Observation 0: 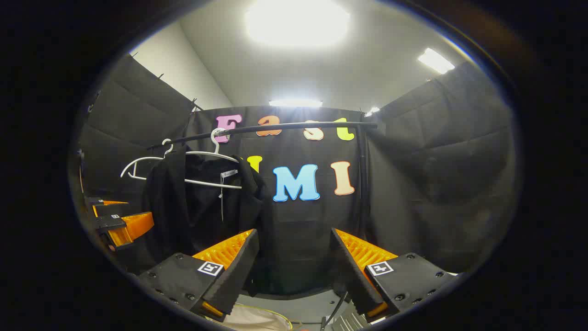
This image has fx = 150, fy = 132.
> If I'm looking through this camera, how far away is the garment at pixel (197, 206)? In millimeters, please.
354 millimetres
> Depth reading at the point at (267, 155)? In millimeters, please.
1161 millimetres
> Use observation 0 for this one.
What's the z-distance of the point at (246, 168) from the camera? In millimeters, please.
435 millimetres
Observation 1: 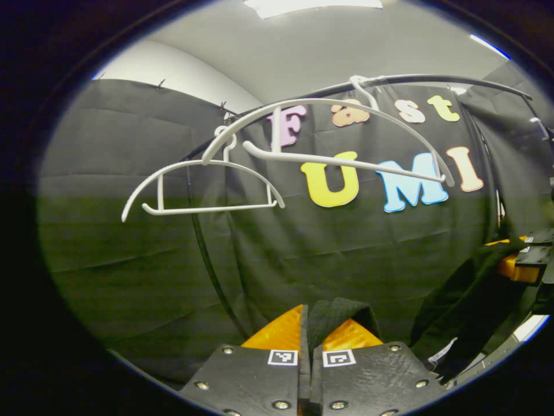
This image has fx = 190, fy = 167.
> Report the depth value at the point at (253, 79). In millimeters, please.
2072 millimetres
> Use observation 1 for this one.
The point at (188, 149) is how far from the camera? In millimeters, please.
951 millimetres
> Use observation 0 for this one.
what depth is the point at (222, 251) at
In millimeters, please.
93 millimetres
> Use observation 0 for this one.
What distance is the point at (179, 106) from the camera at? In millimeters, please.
1005 millimetres
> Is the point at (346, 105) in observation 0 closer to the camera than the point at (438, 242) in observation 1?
no
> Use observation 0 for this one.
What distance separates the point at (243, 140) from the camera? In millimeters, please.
1196 millimetres
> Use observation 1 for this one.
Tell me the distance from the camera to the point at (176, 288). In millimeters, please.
702 millimetres
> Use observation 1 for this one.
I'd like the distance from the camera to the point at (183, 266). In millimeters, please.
778 millimetres
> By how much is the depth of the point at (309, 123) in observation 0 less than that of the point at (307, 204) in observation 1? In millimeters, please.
597 millimetres
